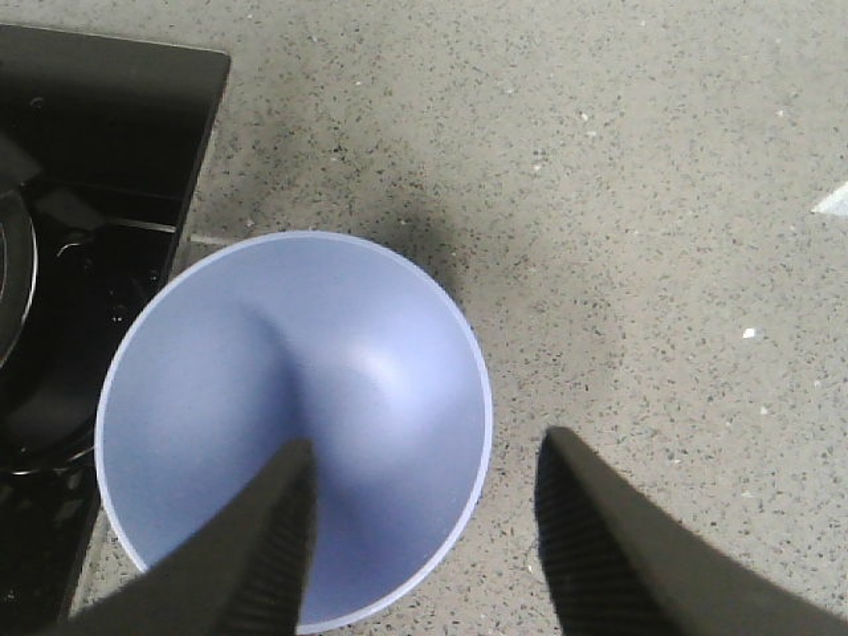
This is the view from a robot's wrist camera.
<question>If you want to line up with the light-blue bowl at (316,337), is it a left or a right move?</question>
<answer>left</answer>
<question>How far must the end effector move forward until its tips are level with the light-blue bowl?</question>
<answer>about 19 cm</answer>
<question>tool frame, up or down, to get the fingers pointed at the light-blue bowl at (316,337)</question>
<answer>down</answer>
